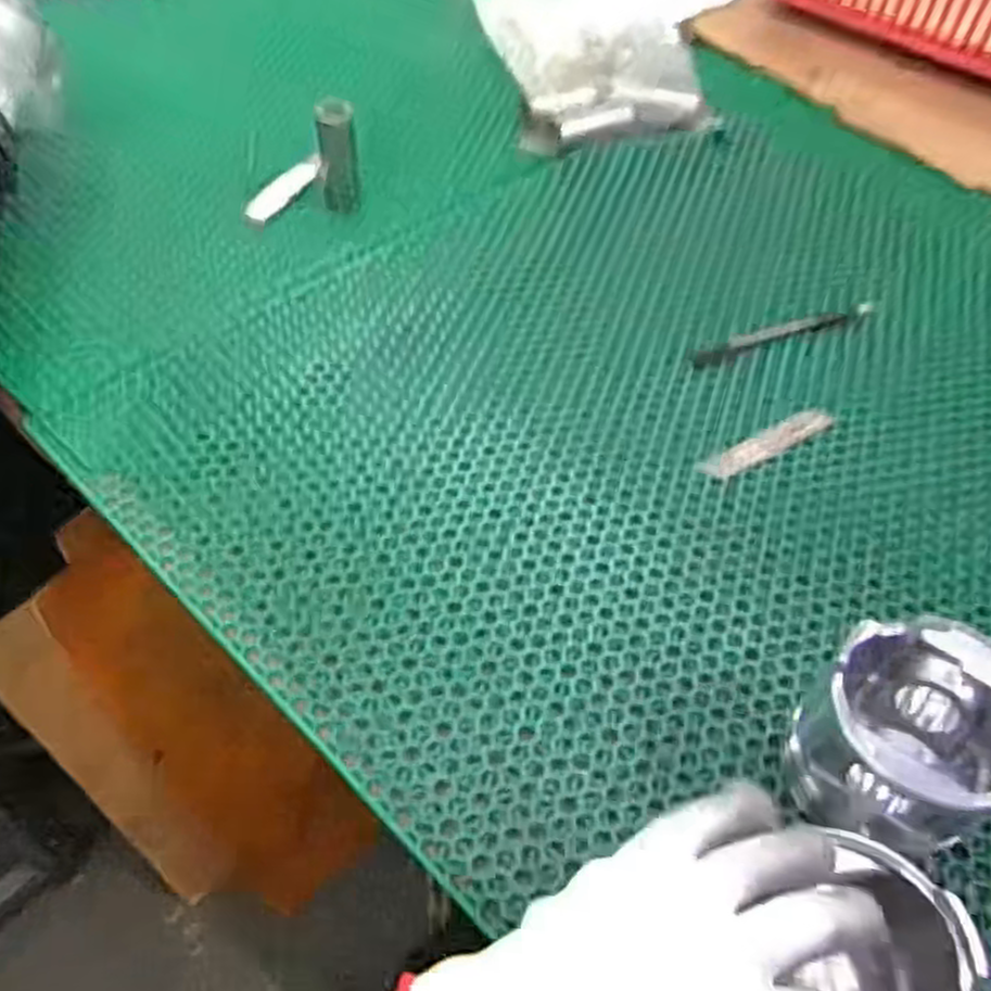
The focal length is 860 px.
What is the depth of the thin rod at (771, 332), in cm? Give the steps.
Opposite edges: (689, 363), (872, 306)
Actual size: about 13.9 cm
Apparent size = sqrt((872 - 689)^2 + (363 - 306)^2) = 192 px
Depth = focal length * actual size / apparent size = 860 * 13.9 / 192 = 62.3 cm
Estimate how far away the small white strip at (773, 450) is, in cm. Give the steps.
Opposite edges: (705, 476), (830, 414)
Actual size: about 9.1 cm
Apparent size = sqrt((830 - 705)^2 + (476 - 414)^2) = 140 px
Depth = focal length * actual size / apparent size = 860 * 9.1 / 140 = 55.9 cm
